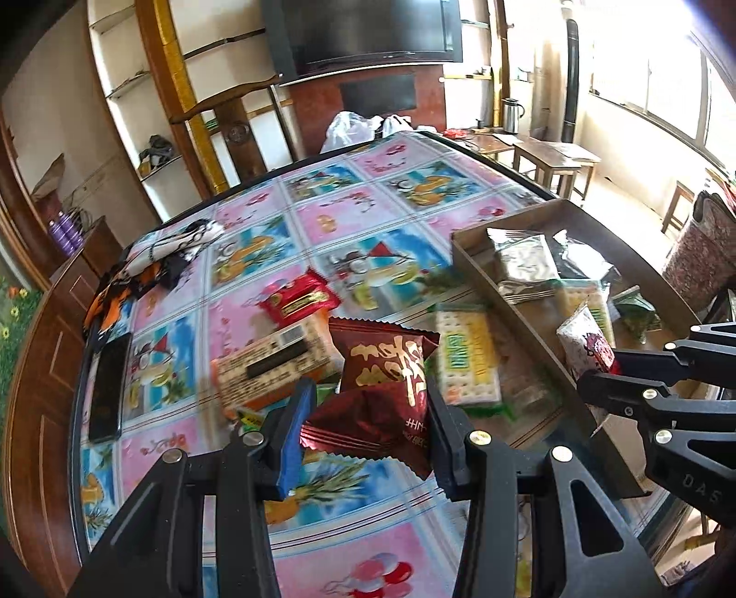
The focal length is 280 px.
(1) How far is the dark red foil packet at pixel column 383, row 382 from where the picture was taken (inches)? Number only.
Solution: 3.8
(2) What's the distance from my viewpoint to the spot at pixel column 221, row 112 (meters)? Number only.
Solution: 0.767
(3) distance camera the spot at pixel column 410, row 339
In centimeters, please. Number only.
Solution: 11.4
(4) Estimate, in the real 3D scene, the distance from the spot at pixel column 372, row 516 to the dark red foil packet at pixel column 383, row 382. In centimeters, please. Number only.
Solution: 13.0
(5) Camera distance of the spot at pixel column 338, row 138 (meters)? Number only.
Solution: 1.203
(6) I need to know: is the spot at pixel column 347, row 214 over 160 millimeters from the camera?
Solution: yes
